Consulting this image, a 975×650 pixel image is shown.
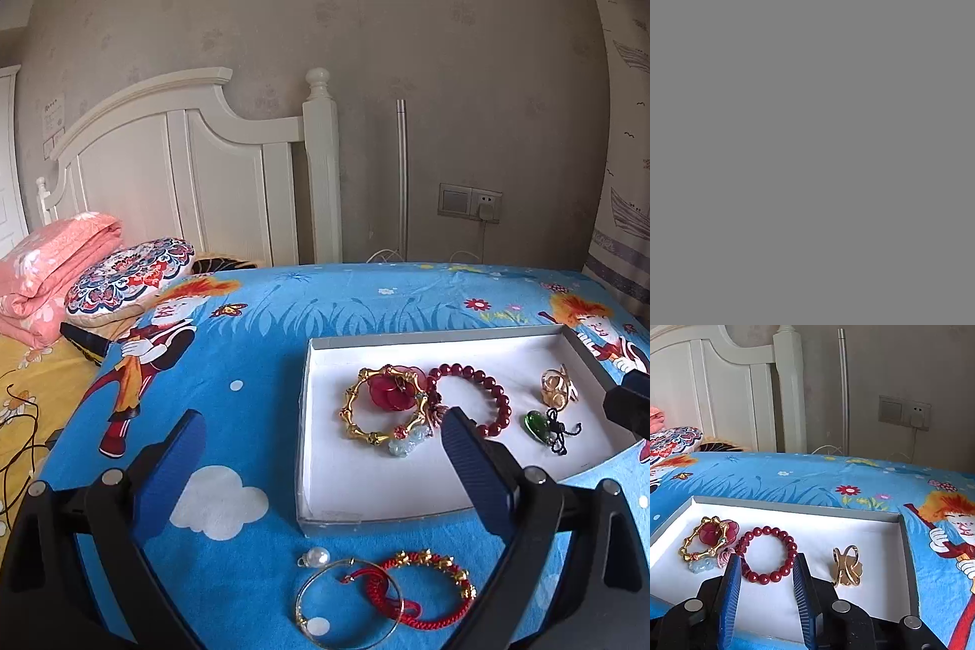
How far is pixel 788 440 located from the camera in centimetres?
85.9

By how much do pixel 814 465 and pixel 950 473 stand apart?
0.308 metres

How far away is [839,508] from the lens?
0.290 m

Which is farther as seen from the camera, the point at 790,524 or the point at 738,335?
the point at 738,335

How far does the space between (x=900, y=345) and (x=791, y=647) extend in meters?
0.799

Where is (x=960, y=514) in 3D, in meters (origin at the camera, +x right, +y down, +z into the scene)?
(0.249, 0.038, 0.336)

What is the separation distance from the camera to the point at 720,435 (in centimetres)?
100.6

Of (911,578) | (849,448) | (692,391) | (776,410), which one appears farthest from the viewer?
(692,391)

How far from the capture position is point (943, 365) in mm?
592

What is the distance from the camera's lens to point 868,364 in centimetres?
69.1

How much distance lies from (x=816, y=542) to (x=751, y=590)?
0.096 meters

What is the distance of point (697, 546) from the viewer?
26.2 centimetres

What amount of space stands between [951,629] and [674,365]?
133.5cm

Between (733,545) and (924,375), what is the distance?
28.67 inches

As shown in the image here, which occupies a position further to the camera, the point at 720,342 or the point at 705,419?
the point at 705,419

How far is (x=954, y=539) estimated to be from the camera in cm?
28.1

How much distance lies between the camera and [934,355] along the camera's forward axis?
589mm

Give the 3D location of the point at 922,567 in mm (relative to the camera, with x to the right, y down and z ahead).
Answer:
(131, 89, 243)

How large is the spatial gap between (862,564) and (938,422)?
0.638m

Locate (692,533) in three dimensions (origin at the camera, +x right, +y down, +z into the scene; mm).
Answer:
(-156, 61, 279)

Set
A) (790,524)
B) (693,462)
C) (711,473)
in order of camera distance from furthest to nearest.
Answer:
(693,462), (711,473), (790,524)

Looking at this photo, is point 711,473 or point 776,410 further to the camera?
point 776,410

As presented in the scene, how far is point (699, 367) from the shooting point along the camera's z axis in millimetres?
877
